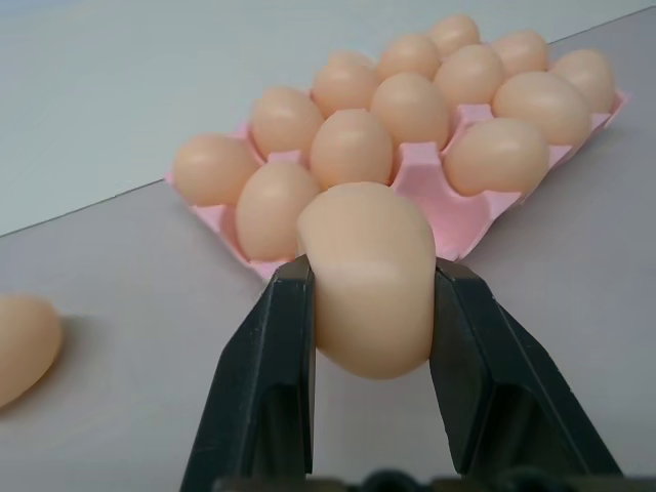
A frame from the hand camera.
The estimated depth of pixel (457, 63) from the camera is 22 centimeters.
Pixel (340, 251) lies at roughly 9 centimeters from the camera.
Out of pixel (411, 40) and pixel (560, 81), closest to the camera is pixel (560, 81).
The estimated depth of pixel (244, 181) from the camera is 19 centimeters.
Of pixel (478, 191) and pixel (70, 241), the one in front from the camera's view is pixel (478, 191).
